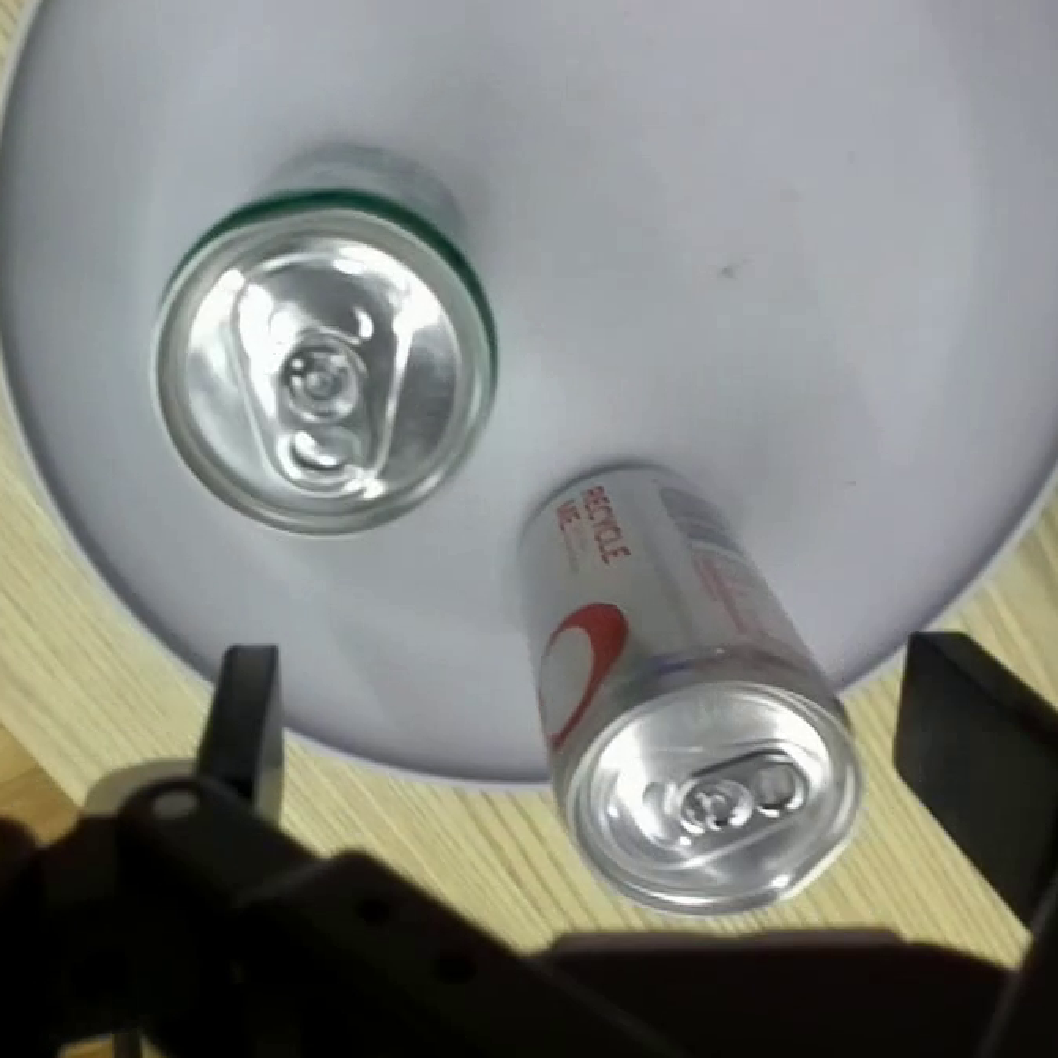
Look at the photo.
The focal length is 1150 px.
the round grey plate distance to camera:
27.0 centimeters.
breadth of the silver can located at <689, 707>:
5.2 centimeters.
the silver can located at <689, 707> camera distance:
20.6 centimeters.
